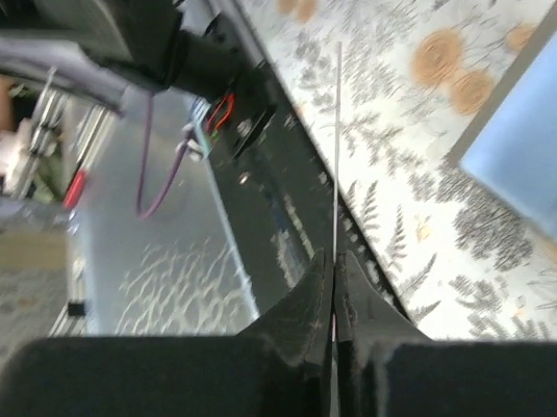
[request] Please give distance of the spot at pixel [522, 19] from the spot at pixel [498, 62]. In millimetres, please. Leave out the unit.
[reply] 27
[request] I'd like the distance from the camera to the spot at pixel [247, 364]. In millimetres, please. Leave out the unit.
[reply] 33
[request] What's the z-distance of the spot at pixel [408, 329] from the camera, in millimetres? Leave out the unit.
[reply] 79
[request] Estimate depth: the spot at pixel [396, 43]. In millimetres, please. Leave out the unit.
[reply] 317
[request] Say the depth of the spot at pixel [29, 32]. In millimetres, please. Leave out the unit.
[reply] 153
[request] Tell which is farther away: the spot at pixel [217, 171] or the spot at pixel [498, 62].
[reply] spot at pixel [217, 171]
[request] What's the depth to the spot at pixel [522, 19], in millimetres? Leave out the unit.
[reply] 240
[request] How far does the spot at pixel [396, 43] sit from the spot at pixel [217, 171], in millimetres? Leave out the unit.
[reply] 238
